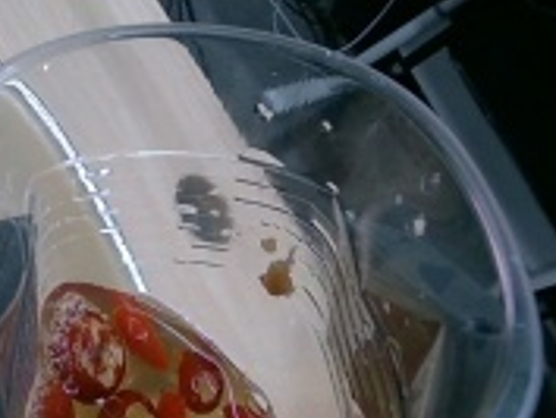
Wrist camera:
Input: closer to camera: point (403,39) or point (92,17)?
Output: Point (92,17)
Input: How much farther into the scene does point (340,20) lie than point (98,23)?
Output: 1.77 meters
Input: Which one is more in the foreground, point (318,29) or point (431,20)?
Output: Point (431,20)
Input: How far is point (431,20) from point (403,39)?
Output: 0.08 meters
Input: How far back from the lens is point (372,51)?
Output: 1.99 meters
